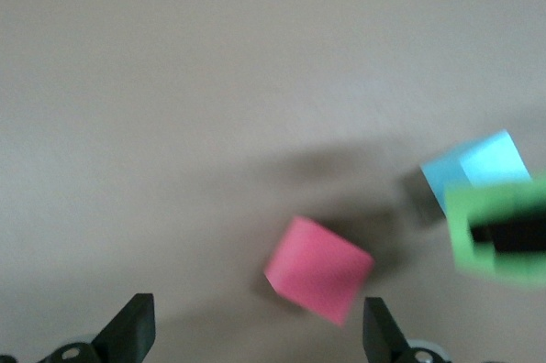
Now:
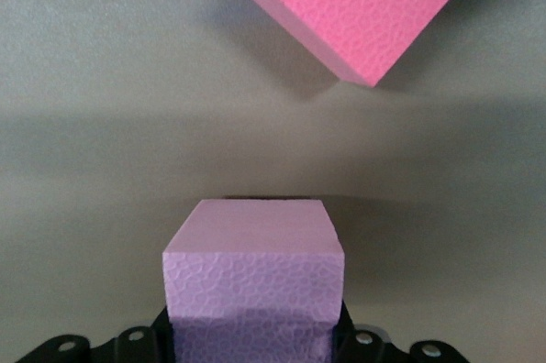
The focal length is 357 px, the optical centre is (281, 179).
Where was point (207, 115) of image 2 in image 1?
[255, 340]
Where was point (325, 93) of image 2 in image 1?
[312, 313]
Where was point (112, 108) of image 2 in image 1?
[204, 348]
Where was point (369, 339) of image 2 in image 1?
on the gripper
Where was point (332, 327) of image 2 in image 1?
on the gripper
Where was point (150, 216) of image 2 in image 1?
out of view
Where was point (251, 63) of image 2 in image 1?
[274, 308]
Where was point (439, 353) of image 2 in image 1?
on the gripper
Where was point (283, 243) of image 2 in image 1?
out of view
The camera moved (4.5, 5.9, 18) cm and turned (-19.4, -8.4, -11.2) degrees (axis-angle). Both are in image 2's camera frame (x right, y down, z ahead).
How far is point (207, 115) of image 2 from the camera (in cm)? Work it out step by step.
Same point in image 1: (255, 340)
Lens distortion: small
Corrected for the turn = (255, 340) rotated by (19.4, 8.4, 11.2) degrees = (291, 207)
Disparity in y = 207 - 115 = 92 px
Pixels from centre = 207 - 179 = 28 px
Depth = (focal length * move down - pixels from centre * move ahead) / disparity = (357 * 5.9 - 28 * 18) / 92 = (2106.3 - 504) / 92 = 1602.3 / 92 = 17.4 cm
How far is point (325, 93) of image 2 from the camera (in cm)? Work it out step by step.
Same point in image 1: (312, 313)
Lens distortion: small
Corrected for the turn = (312, 313) rotated by (19.4, 8.4, 11.2) degrees = (348, 196)
Disparity in y = 196 - 93 = 103 px
Pixels from centre = 196 - 179 = 17 px
Depth = (focal length * move down - pixels from centre * move ahead) / disparity = (357 * 5.9 - 17 * 18) / 103 = (2106.3 - 306) / 103 = 1800.3 / 103 = 17.5 cm
